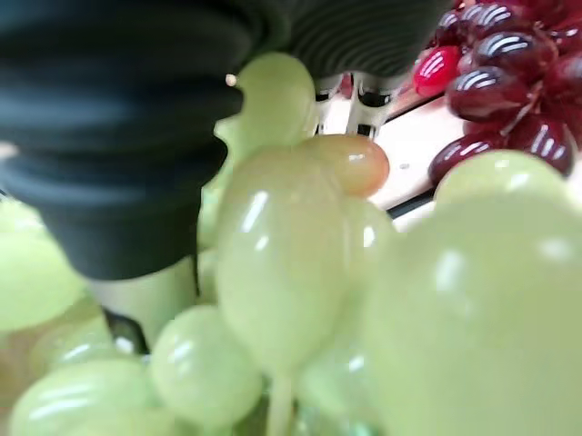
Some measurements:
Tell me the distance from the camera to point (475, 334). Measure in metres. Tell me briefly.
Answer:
The picture puts point (475, 334) at a depth of 0.076 m.
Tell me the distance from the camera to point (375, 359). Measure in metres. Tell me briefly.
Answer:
The picture puts point (375, 359) at a depth of 0.078 m.
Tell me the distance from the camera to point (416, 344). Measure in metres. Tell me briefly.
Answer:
The picture puts point (416, 344) at a depth of 0.080 m.
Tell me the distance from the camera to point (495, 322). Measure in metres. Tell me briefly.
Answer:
The picture puts point (495, 322) at a depth of 0.076 m.
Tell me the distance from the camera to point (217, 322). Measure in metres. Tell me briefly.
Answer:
The picture puts point (217, 322) at a depth of 0.077 m.
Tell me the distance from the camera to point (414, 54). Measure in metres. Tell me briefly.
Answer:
The picture puts point (414, 54) at a depth of 0.087 m.
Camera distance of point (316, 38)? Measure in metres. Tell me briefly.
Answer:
Measured from the camera, point (316, 38) is 0.073 m away.
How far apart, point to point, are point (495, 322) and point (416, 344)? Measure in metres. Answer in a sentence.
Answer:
The direct distance between point (495, 322) and point (416, 344) works out to 0.020 m.
